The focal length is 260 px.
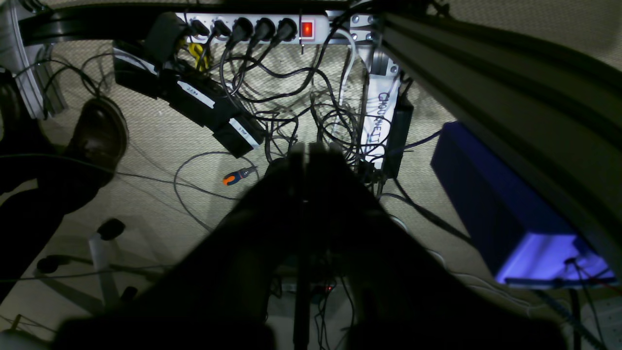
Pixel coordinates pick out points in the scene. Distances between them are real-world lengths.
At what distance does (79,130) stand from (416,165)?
3.313 ft

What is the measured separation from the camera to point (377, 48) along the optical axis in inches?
21.78

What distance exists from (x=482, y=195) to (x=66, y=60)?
37.06 inches

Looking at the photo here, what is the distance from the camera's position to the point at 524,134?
16.4 cm

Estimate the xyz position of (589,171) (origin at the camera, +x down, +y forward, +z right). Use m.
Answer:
(-0.003, 0.125, 0.131)

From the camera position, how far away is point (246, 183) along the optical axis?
0.859 m

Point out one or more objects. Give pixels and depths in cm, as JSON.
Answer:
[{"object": "blue box", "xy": [501, 204], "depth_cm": 14.8}, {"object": "power strip", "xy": [252, 28], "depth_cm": 50.6}, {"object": "orange-handled screwdriver", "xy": [238, 176], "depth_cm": 84.5}]

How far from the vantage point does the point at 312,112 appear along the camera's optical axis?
72.5 cm

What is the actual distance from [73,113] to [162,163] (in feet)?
0.862

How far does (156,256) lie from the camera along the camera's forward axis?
1.092 m

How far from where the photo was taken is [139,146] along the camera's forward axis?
31.36 inches

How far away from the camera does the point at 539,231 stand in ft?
0.419

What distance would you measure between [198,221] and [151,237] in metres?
0.228

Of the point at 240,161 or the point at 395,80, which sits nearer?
the point at 395,80

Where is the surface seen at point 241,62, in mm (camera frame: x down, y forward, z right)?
(-279, 640, -183)

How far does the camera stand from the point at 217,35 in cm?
51.4

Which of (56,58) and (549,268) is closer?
(549,268)

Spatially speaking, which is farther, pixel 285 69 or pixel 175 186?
pixel 175 186
